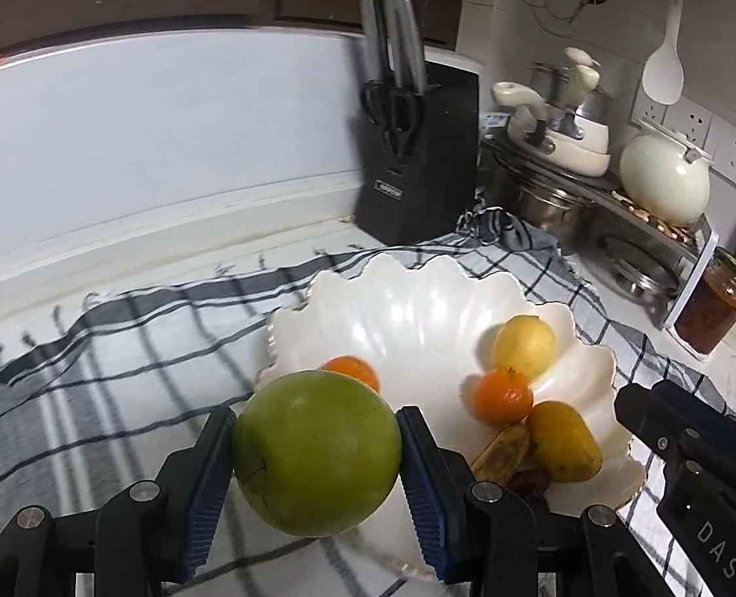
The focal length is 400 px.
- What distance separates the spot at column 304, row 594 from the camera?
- roughly 18.5 cm
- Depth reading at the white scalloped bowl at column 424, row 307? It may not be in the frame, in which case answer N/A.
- roughly 36.1 cm
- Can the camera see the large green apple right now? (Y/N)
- Y
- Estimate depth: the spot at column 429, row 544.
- roughly 7.2 cm
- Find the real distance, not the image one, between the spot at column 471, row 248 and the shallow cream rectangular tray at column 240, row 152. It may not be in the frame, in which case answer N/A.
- N/A
